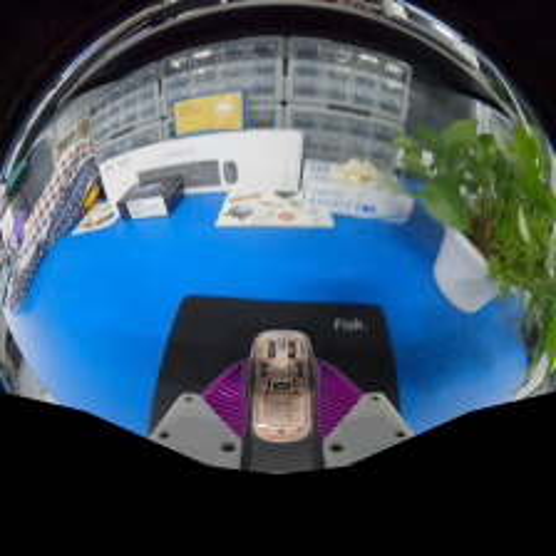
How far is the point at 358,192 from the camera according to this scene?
362 millimetres

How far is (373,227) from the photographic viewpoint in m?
0.382

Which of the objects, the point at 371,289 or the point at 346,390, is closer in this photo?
the point at 346,390

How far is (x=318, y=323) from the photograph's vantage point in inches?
9.67

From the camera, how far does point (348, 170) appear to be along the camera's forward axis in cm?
35.3

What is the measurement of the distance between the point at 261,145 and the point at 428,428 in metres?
0.532

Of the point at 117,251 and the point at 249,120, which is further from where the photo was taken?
the point at 249,120

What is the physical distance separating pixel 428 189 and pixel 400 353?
19.8 cm

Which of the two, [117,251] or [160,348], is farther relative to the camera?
[117,251]

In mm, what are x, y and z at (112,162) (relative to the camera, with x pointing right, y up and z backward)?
(-427, 296, -367)

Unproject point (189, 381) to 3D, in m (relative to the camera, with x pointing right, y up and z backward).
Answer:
(-0.093, -0.108, -0.195)

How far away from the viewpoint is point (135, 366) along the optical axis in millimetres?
200

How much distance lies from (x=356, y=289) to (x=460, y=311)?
7.61 inches

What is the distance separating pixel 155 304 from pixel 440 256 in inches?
17.47

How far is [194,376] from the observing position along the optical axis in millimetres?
199

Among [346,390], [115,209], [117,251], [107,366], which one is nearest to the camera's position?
[346,390]

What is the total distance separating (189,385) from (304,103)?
0.530 m

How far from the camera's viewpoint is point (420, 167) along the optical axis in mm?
201

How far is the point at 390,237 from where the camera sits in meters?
0.363

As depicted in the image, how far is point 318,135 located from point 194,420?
52.6cm

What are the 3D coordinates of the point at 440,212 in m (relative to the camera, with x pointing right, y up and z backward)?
(0.187, 0.075, -0.189)

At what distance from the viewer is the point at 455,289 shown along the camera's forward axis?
0.815 feet

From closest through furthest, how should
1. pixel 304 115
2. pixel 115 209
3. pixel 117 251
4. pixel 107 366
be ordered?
1. pixel 107 366
2. pixel 117 251
3. pixel 304 115
4. pixel 115 209
